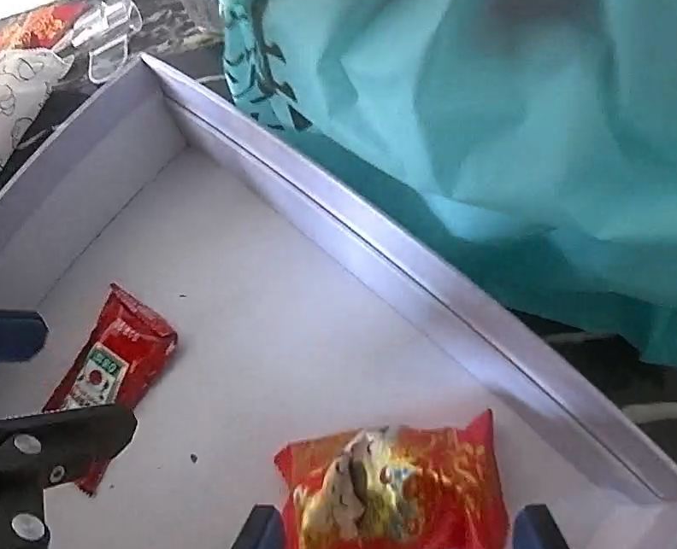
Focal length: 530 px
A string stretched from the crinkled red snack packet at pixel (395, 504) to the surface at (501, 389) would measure 0.045 m.
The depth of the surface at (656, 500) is 0.113 m.
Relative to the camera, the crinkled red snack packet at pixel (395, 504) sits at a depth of 0.130 m.
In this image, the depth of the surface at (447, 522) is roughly 0.128 m.
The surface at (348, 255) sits 0.161 m from the camera.
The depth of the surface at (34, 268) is 0.183 m.
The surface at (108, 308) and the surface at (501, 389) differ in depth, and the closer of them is the surface at (501, 389).
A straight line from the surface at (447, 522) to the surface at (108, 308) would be 0.137 m long.
